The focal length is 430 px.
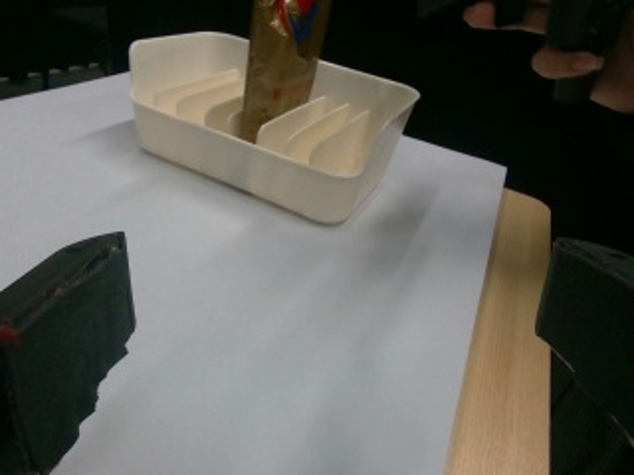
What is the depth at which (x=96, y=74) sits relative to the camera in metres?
2.172

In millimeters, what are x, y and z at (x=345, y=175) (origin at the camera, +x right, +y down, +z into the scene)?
(20, -45, 312)

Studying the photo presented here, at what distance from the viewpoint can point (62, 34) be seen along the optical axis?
6.717ft

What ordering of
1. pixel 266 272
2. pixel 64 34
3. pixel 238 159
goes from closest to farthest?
pixel 266 272
pixel 238 159
pixel 64 34

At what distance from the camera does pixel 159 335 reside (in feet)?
0.745

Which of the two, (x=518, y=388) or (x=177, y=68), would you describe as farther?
(x=177, y=68)

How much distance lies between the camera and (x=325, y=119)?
14.46 inches

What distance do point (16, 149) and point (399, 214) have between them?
13.28 inches

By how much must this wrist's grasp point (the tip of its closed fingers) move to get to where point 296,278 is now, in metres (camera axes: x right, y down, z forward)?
(-0.019, 0.021, 0.175)

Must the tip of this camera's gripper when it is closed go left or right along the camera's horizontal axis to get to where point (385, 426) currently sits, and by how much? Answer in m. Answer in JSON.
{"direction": "right", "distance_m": 0.029}

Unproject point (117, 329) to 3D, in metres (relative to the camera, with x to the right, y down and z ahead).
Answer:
(-0.039, 0.018, 0.082)

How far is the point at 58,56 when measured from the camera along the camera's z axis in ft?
6.789

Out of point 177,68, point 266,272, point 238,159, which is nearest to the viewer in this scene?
point 266,272

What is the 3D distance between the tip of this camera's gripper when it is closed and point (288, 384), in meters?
0.128

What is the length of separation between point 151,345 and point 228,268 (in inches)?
3.04

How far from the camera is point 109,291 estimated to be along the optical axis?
3.07 inches

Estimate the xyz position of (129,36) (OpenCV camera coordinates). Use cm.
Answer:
(-58.0, -62.3, 128.7)

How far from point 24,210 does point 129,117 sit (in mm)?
194

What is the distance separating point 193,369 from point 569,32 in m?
0.232

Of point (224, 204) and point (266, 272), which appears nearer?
point (266, 272)

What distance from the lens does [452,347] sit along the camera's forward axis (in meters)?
0.265

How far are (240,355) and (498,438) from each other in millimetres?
149

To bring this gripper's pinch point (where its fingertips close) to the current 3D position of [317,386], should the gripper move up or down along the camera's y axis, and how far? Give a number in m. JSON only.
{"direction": "down", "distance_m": 0.071}

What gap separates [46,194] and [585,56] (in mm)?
377

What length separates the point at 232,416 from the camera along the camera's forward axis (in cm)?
19.8

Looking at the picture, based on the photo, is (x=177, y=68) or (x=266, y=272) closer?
(x=266, y=272)

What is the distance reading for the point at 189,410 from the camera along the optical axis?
196 millimetres
